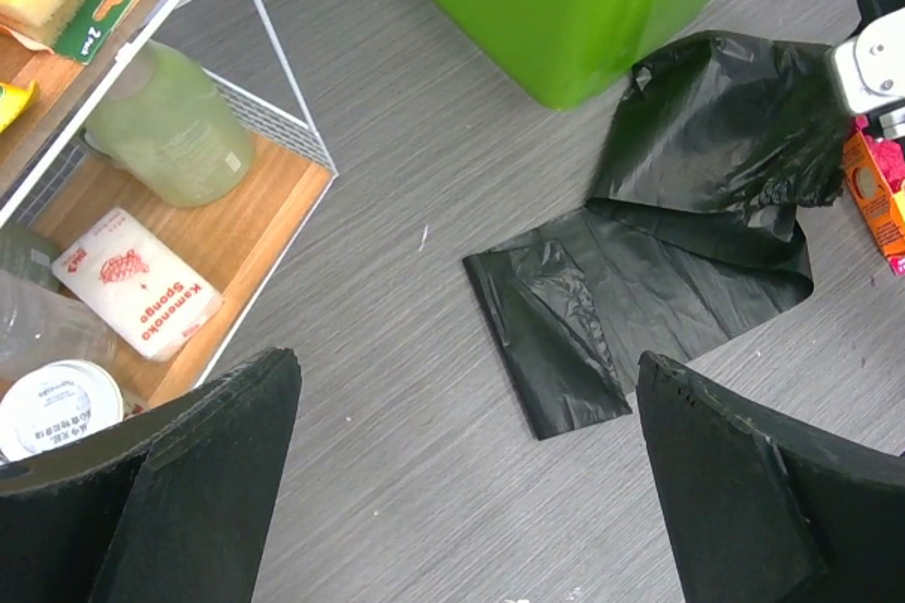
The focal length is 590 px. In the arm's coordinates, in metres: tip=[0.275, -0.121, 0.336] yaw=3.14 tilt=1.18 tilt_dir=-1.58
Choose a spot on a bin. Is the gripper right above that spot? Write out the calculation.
Bin: at (569, 5)
Going straight down, the gripper lands at: (465, 439)
Offset right in the picture ≈ 0.073 m
Offset up in the picture ≈ 0.285 m
Picture right, in the arm's axes = (cos(yaw), sin(yaw)) = (cos(3.14), sin(3.14)) = (-1.000, 0.002)
Picture up, in the arm's axes = (-sin(yaw), cos(yaw)) = (-0.002, -1.000)
Move = offset right × picture right + offset up × picture up = 0.073 × (-1.000, 0.002) + 0.285 × (-0.002, -1.000) = (-0.074, -0.285) m
Goal = tip + move = (0.275, -0.121) + (-0.074, -0.285) = (0.201, -0.406) m
Distance to move = √((-0.074)² + (-0.285)²) = 0.294 m
Lined up (within 0.02 m)? 0.294 ≥ 0.02, so no
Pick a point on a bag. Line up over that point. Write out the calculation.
Bag: at (658, 259)
Going straight down, the gripper lands at: (465, 439)
Offset right in the picture ≈ 0.165 m
Offset up in the picture ≈ 0.147 m
Picture right, in the arm's axes = (cos(yaw), sin(yaw)) = (cos(3.14), sin(3.14)) = (-1.000, 0.002)
Picture up, in the arm's axes = (-sin(yaw), cos(yaw)) = (-0.002, -1.000)
Move = offset right × picture right + offset up × picture up = 0.165 × (-1.000, 0.002) + 0.147 × (-0.002, -1.000) = (-0.165, -0.147) m
Goal = tip + move = (0.275, -0.121) + (-0.165, -0.147) = (0.110, -0.268) m
Distance to move = √((-0.165)² + (-0.147)²) = 0.221 m
Already lined up (within 0.02 m)? 0.221 ≥ 0.02, so no
